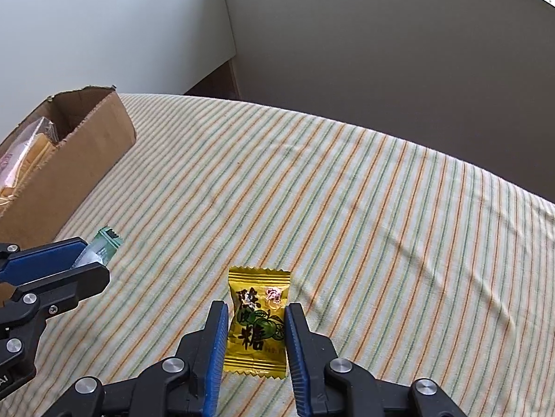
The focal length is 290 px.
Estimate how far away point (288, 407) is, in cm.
12.3
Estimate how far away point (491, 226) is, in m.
0.153
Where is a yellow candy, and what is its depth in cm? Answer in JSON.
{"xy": [258, 321], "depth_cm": 11.7}
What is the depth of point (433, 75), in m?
0.425
